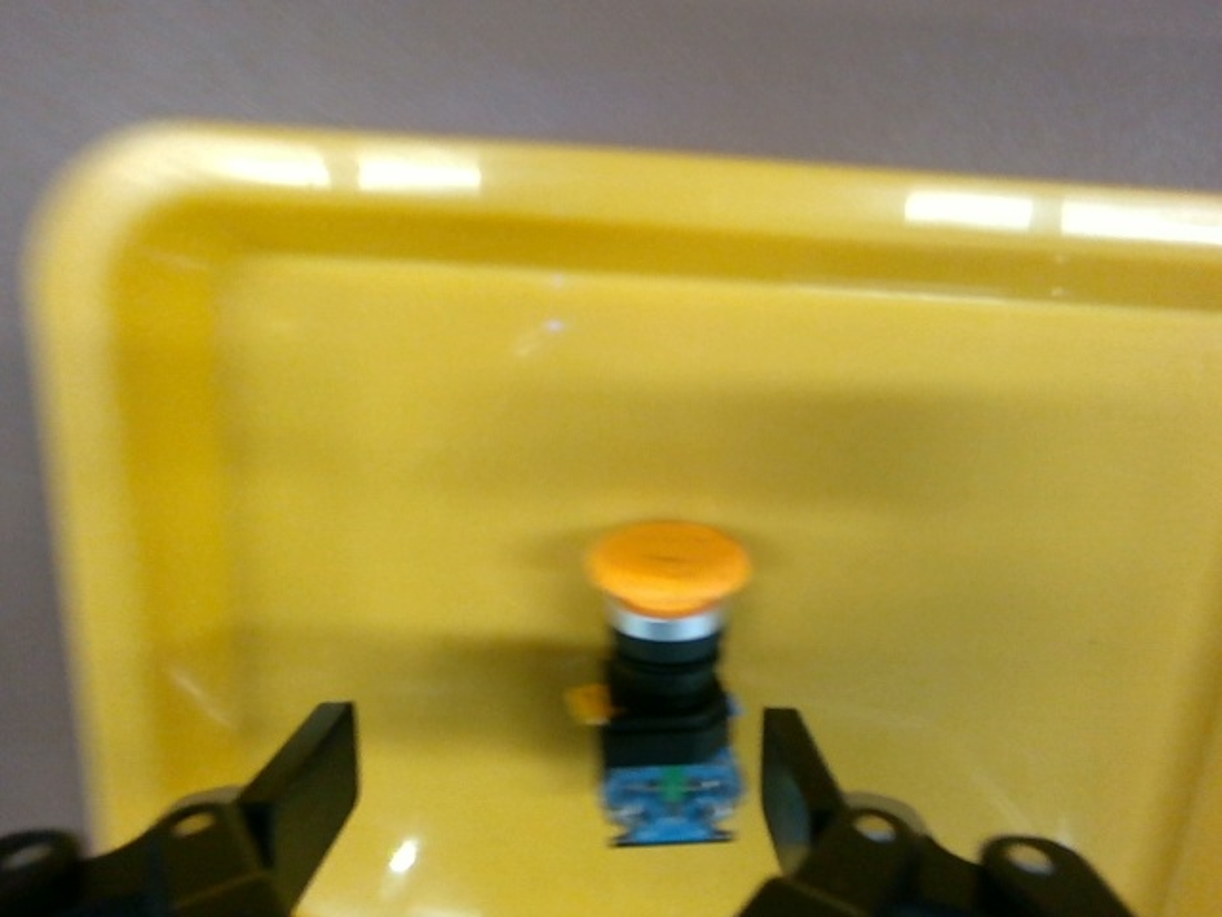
- the yellow-orange cap depth: 176 mm.
- camera range to the yellow tray: 184 mm.
- breadth of the yellow-orange cap: 38 mm.
